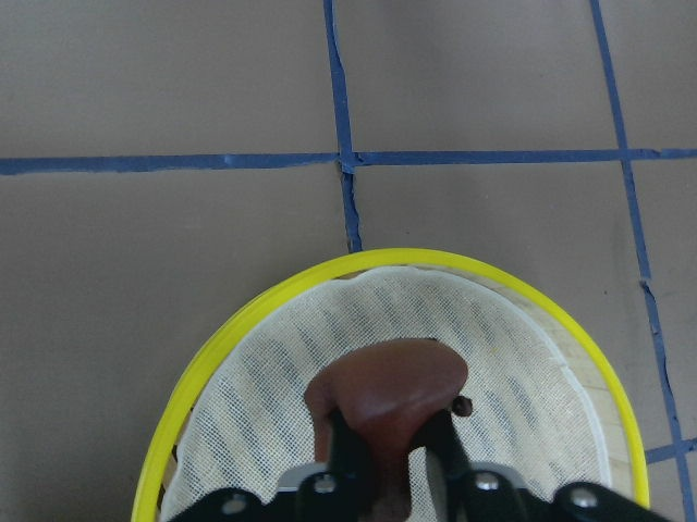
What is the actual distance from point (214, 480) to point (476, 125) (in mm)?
288

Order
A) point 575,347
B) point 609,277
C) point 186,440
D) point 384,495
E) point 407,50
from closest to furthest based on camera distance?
1. point 384,495
2. point 186,440
3. point 575,347
4. point 407,50
5. point 609,277

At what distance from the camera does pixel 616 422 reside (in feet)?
0.848

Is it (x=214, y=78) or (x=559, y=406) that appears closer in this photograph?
(x=559, y=406)

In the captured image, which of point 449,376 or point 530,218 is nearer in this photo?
point 449,376

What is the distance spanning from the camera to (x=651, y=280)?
39.8 cm

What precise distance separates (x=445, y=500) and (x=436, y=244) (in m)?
0.237

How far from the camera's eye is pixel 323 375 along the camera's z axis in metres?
0.163

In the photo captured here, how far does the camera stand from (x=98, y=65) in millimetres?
298

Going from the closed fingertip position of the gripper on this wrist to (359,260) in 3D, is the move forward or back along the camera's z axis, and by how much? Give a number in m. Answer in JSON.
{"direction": "forward", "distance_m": 0.084}

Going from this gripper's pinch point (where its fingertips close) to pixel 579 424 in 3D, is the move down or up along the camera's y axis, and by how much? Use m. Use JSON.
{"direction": "down", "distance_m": 0.031}

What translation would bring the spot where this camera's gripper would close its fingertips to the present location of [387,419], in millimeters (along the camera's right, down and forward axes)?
(-2, -14, -19)

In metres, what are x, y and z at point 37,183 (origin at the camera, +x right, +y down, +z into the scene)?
(-0.176, -0.043, 0.280)

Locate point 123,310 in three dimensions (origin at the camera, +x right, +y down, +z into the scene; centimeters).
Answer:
(-13.0, 2.9, 28.5)

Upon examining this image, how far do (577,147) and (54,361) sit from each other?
38.7 cm

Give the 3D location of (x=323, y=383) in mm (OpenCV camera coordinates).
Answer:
(-9, 39, 161)

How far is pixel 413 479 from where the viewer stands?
9.68 inches

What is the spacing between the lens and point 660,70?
43.3 cm

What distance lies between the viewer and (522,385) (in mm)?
279

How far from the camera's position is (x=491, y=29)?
385mm

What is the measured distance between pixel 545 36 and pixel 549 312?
0.254 metres

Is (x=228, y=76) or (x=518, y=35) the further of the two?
(x=518, y=35)

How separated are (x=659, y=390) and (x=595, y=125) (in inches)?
8.40

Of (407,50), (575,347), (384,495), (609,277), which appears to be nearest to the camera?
(384,495)

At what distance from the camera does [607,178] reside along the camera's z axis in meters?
0.399

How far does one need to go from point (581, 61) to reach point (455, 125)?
135mm

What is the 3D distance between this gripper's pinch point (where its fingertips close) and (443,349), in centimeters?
3.4
